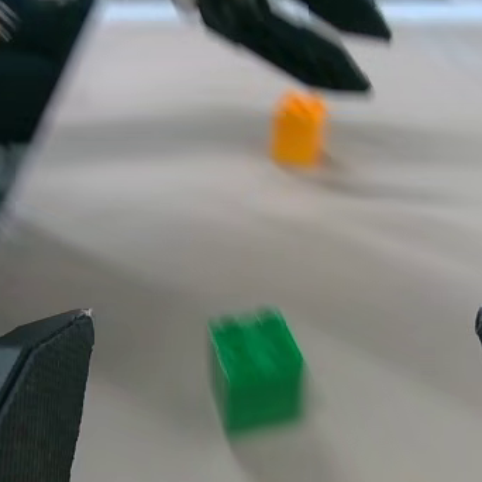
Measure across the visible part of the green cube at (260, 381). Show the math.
Actual size ≈ 4.6 cm
Endpoints: (244, 315), (271, 426)
Apparent size = √((271 - 244)² + (426 - 315)²) = 114 px
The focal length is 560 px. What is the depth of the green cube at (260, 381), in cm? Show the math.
Distance = focal length × actual size / apparent size = 560 × 4.6 / 114 = 22.6 cm
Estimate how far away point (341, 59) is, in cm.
27.7
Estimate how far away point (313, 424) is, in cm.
22.4
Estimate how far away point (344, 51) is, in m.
0.279
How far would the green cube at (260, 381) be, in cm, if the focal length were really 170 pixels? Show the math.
Distance = focal length × actual size / apparent size = 170 × 4.6 / 114 = 6.9 cm
